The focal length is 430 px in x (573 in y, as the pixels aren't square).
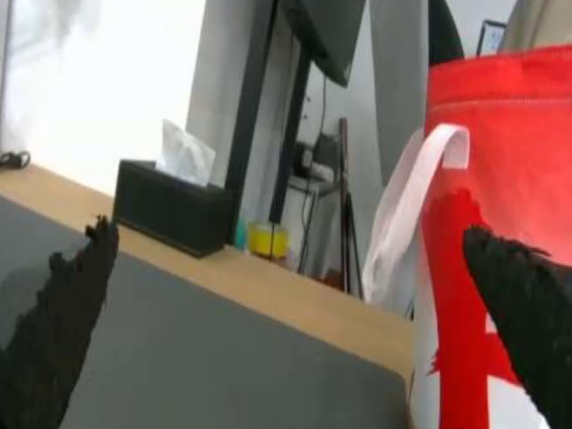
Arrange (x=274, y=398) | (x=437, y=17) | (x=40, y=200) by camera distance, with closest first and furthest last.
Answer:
(x=274, y=398) < (x=40, y=200) < (x=437, y=17)

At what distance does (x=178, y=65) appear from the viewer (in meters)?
0.936

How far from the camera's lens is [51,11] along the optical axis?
100.5cm

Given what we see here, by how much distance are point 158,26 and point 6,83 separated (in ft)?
1.524

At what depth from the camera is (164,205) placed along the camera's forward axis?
0.867m

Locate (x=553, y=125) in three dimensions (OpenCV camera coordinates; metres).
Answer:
(0.155, -0.039, 0.255)

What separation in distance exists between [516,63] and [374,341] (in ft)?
1.584

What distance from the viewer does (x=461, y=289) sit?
0.293 meters

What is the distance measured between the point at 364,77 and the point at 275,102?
1.616 metres

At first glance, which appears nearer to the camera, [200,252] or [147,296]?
[147,296]

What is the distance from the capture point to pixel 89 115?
39.40 inches

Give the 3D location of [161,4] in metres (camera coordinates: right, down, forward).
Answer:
(-0.277, -0.350, 0.932)

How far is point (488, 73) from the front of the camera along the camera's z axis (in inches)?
11.29

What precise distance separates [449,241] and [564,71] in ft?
0.333

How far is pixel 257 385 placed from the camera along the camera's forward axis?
1.555 ft

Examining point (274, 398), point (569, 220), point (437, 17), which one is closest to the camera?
point (569, 220)

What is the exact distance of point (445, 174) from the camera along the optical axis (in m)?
0.307

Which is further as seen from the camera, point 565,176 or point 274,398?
point 274,398

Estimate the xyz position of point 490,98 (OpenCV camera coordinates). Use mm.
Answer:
(132, -56, 284)

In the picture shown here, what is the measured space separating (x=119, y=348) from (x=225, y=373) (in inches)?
4.68

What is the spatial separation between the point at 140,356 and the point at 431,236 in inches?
12.18

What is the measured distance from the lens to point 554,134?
10.00 inches

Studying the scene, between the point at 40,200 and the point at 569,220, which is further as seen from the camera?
the point at 40,200
